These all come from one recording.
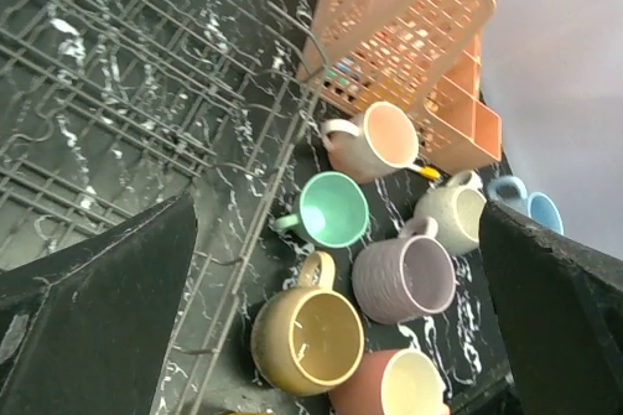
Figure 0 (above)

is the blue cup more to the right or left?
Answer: Right.
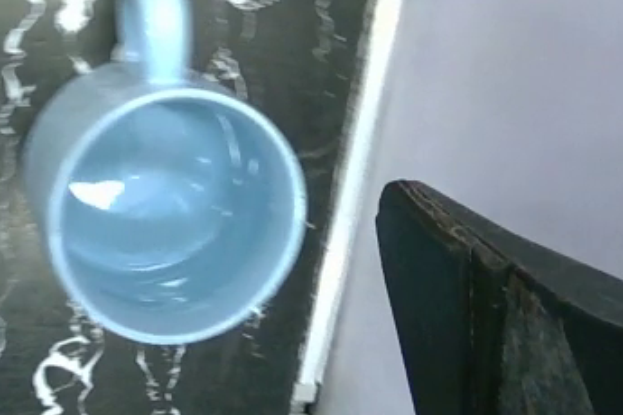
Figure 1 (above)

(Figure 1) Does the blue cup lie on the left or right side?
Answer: Left.
